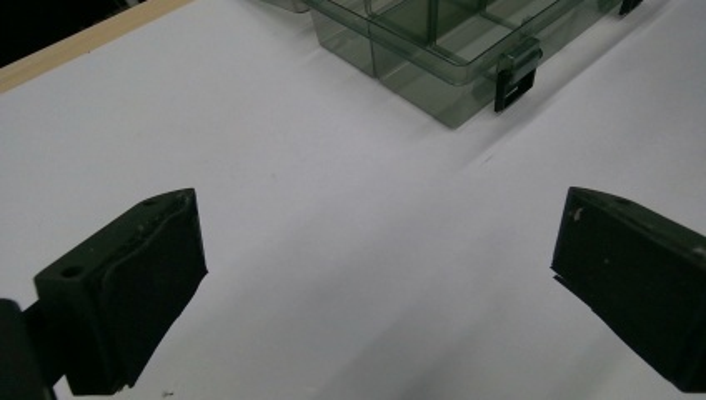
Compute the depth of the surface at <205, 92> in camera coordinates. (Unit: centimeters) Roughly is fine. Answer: 25 cm.
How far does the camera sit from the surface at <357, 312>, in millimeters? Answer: 148 mm.
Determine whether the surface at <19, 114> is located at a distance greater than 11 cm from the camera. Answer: Yes.
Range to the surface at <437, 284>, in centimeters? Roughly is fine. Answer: 15 cm.
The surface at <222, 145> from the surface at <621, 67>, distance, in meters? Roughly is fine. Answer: 0.24 m.
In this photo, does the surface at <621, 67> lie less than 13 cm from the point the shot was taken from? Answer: No.
